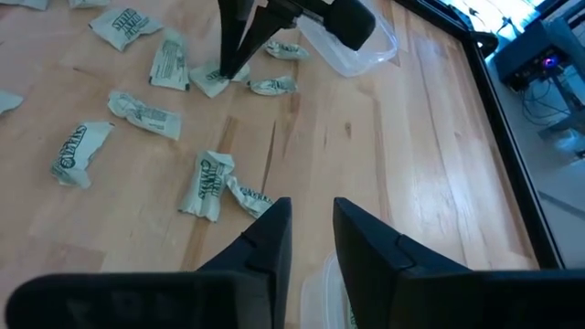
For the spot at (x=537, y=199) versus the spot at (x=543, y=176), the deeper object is the spot at (x=543, y=176).
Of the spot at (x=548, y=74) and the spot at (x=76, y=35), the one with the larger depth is the spot at (x=548, y=74).
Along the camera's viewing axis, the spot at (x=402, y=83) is 42.3 centimetres out.
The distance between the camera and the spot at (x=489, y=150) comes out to 43.8 centimetres.
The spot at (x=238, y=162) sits 24.7 centimetres from the camera.
